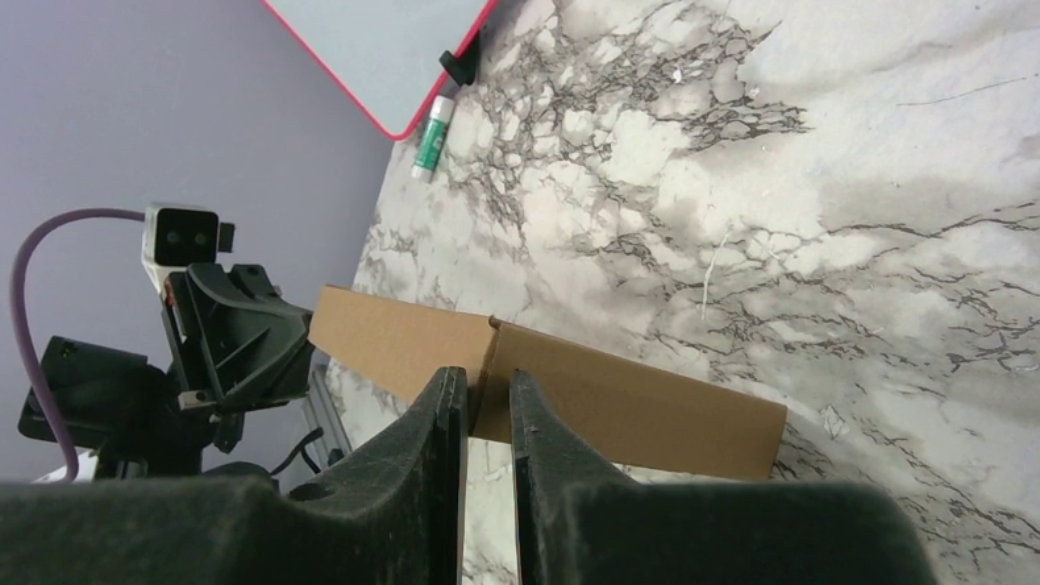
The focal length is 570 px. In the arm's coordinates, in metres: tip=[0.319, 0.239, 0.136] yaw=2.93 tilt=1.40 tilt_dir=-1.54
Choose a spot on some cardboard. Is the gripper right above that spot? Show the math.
Cardboard: at (661, 422)
Going straight down, the gripper lands at: (605, 400)
Error right in the image ≈ 0.002 m
Error up in the image ≈ -0.005 m
Image right, in the arm's axes = (cos(yaw), sin(yaw)) = (cos(2.93), sin(2.93)) = (-0.978, 0.210)
Image up, in the arm's axes = (-sin(yaw), cos(yaw)) = (-0.210, -0.978)
Move = error right × image right + error up × image up = 0.002 × (-0.978, 0.210) + (-0.005) × (-0.210, -0.978) = (-0.001, 0.005) m
Goal = tip + move = (0.319, 0.239) + (-0.001, 0.005) = (0.318, 0.244) m
Length of the move = √((-0.001)² + 0.005²) = 0.005 m
Lined up (within 0.02 m)? 0.005 < 0.02, so yes
